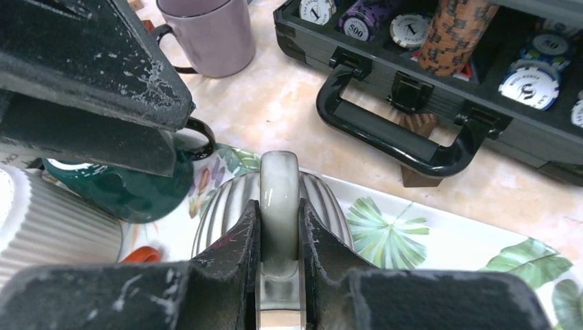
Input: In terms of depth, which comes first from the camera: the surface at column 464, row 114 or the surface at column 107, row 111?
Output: surface at column 107, row 111
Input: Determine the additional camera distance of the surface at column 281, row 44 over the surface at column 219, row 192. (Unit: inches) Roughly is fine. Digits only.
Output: 6
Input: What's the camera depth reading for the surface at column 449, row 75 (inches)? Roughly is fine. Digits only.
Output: 10
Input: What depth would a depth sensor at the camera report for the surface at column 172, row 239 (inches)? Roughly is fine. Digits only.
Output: 10
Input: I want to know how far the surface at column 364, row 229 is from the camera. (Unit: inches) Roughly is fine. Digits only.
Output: 10
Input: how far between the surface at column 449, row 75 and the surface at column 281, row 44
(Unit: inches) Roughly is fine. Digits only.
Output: 7
